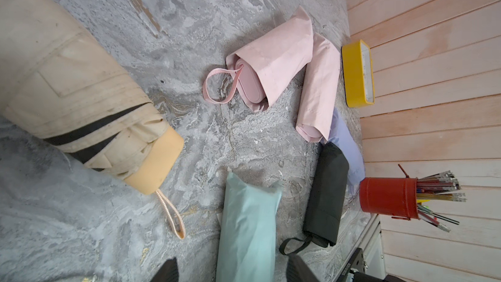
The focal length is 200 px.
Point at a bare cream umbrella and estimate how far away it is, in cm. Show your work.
Location: (57, 73)
Opposite edges: (40, 138), (101, 46)
Size in the image = √((101 - 40)² + (138 - 46)²) = 110 px
Physical size ≈ 6.0 cm
Depth = focal length · physical size / size in the image = 200 · 6.0 / 110 = 10.9 cm
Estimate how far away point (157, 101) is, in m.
0.184
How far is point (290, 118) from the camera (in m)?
0.333
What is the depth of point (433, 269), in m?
0.593
